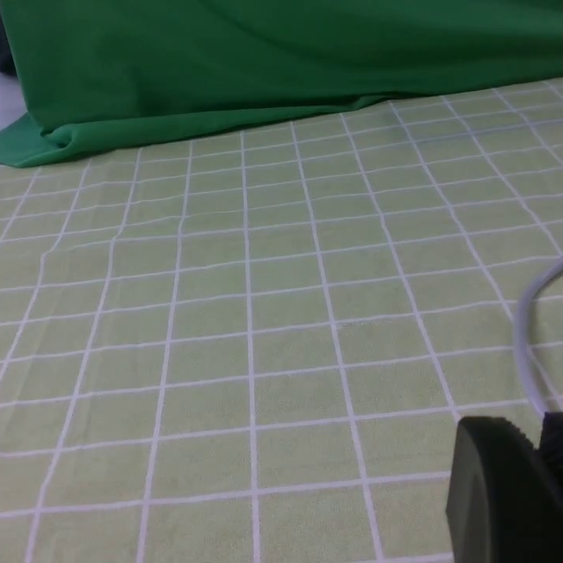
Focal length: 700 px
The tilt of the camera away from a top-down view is 57°.
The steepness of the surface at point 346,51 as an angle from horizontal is 79°.
